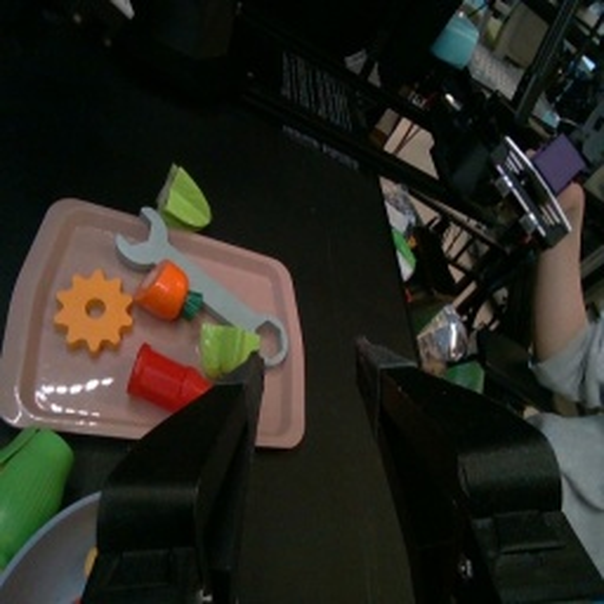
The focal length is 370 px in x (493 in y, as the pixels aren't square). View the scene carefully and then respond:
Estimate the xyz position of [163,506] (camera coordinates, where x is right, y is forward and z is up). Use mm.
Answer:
(-26, 69, -29)

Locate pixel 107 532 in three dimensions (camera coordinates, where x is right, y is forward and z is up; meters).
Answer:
(-0.037, 0.068, -0.032)

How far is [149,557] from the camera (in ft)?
0.226

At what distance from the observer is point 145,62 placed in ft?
1.471

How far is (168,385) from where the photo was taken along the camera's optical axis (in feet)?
0.871

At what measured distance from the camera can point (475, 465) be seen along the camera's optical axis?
0.072 m

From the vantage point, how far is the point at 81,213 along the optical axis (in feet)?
1.016

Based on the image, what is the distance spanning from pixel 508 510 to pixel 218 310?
0.922ft

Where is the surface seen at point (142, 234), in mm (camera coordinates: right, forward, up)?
(-146, 336, 48)

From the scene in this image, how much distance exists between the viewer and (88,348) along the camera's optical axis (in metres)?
0.267

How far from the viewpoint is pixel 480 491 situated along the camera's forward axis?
2.78 inches

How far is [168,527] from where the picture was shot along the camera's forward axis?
69 mm

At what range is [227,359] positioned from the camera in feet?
0.967
